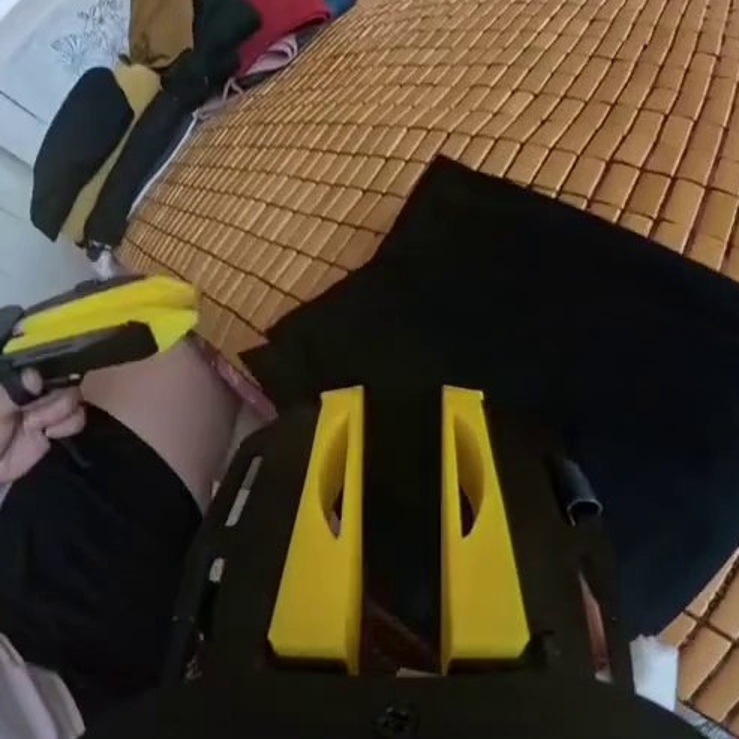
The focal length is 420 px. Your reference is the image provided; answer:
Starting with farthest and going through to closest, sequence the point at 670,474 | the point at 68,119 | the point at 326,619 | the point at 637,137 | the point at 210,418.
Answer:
the point at 68,119 → the point at 210,418 → the point at 637,137 → the point at 670,474 → the point at 326,619

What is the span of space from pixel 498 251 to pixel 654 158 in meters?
0.148

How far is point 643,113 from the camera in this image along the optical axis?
0.265 meters

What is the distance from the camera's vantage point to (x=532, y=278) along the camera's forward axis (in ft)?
0.787

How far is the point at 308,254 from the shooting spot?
1.246 feet

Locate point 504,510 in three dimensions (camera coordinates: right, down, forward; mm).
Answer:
(26, 28, 78)

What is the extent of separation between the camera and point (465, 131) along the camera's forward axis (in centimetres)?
35.0

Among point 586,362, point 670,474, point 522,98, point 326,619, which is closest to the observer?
point 326,619

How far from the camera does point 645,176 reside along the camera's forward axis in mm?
244

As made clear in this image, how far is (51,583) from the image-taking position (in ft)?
0.866

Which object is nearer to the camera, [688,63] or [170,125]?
[688,63]

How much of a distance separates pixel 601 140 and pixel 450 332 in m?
0.207

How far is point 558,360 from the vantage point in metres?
0.211

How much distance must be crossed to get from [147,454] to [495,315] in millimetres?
338

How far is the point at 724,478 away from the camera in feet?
0.474

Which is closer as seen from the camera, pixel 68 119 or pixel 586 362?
pixel 586 362

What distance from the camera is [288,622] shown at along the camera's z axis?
0.060 m

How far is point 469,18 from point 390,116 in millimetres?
230

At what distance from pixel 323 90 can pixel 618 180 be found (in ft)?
1.474

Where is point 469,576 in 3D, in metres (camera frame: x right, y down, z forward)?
(0.017, 0.035, 0.066)

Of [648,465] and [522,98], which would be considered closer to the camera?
[648,465]

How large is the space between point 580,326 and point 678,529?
11.7 cm

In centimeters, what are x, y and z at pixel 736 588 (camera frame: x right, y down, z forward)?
(17.4, 10.3, 13.7)
